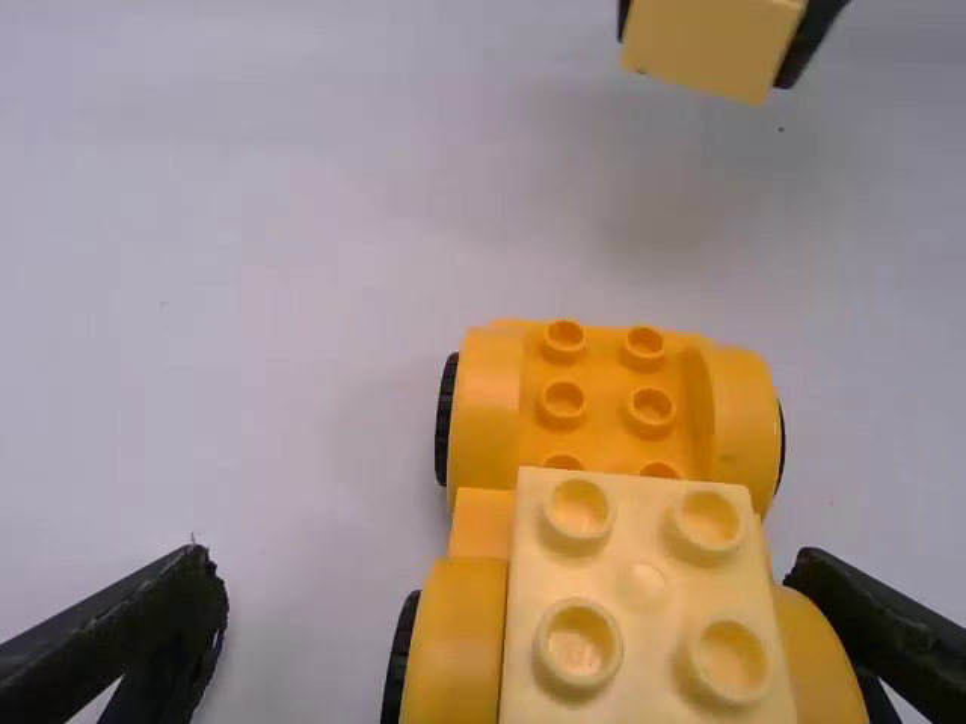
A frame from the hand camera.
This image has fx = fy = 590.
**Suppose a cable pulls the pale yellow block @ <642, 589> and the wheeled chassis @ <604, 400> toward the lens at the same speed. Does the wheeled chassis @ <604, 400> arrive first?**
no

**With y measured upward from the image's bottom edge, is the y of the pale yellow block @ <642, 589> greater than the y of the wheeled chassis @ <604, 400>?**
no

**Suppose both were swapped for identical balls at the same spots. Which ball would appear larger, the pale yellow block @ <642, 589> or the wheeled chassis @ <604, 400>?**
the pale yellow block

